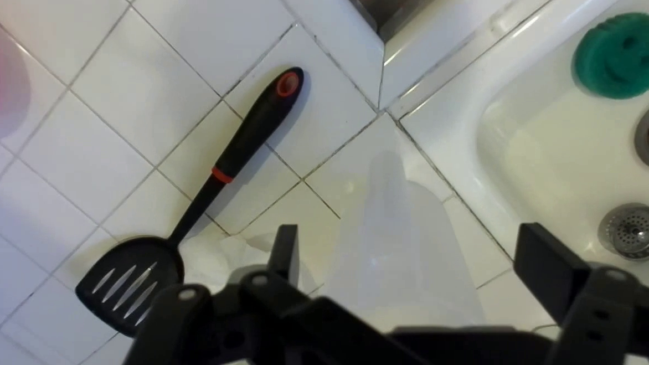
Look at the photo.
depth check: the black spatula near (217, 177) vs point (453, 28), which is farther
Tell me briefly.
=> The black spatula near (217, 177), I'd say.
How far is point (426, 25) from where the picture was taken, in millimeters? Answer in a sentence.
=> That's 346 mm.
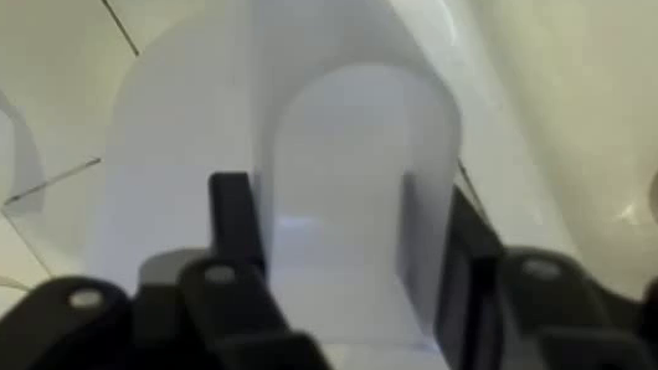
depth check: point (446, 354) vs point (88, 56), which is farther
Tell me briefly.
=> Point (88, 56), I'd say.
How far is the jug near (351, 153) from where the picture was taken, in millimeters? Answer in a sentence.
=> That's 155 mm.
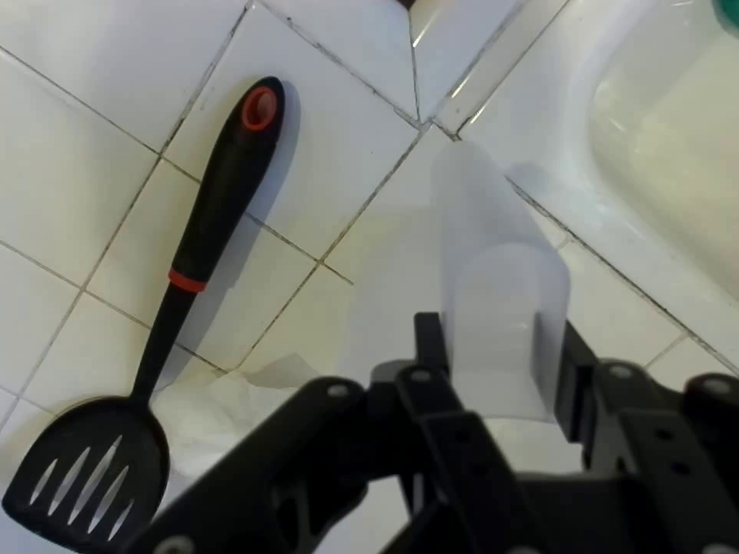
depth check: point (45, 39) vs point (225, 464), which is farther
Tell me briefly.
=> Point (45, 39), I'd say.
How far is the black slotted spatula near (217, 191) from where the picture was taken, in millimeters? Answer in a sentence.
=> That's 314 mm.
